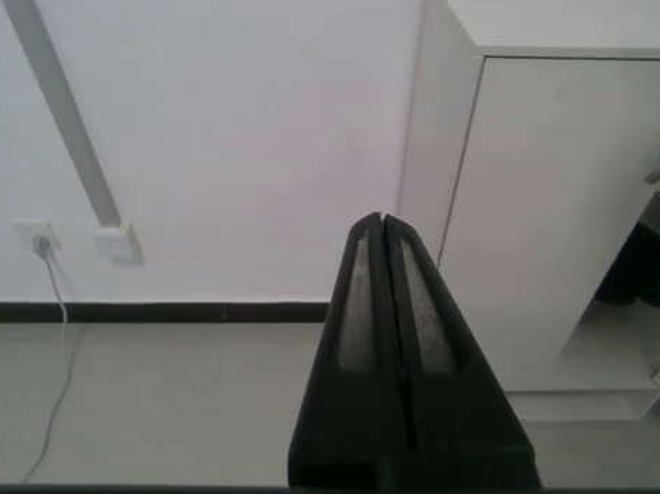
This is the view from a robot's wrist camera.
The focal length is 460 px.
Range to point (57, 131)?

I'd say 75.6 cm.

Now determine: point (197, 44) or point (207, 398), which is farther from the camera?

Probably point (207, 398).

Guess how far point (79, 109) is from the lens.

Point (79, 109) sits about 72.8 cm away.

Is point (7, 93) in excess of 100 cm from the lens?

No.

what is distance between point (7, 93) and point (207, 398)

About 63.7 cm.

Say the depth of point (467, 171).

47.6 cm or so.

